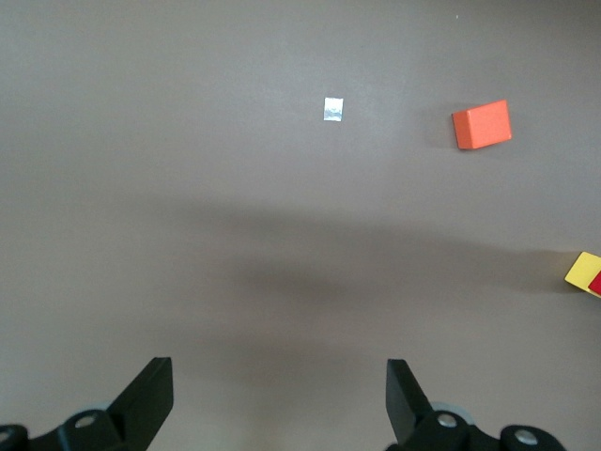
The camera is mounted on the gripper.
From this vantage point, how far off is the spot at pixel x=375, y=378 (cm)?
I'd estimate 58.0 cm.
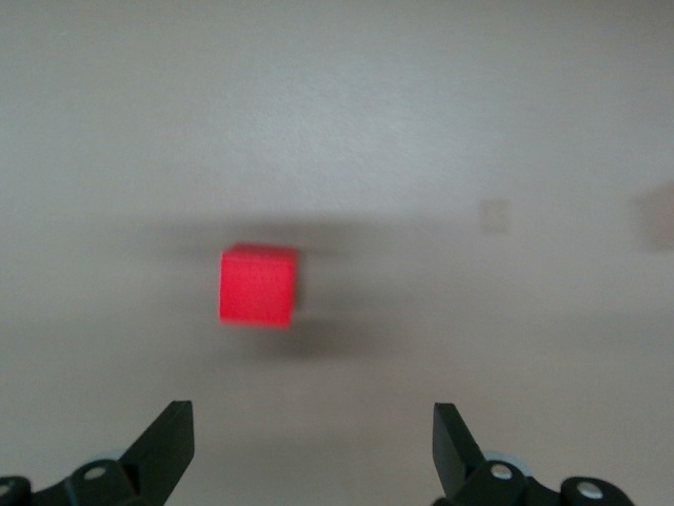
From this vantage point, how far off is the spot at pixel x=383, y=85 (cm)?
I'd estimate 30.9 cm.
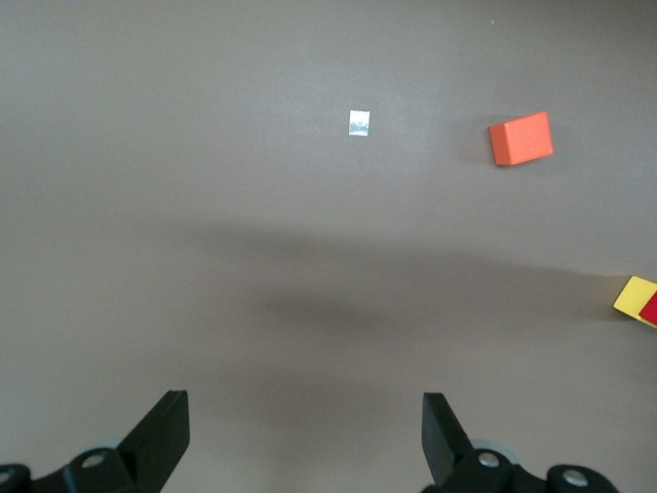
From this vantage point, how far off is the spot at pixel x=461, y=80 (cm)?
I'd estimate 48.4 cm.
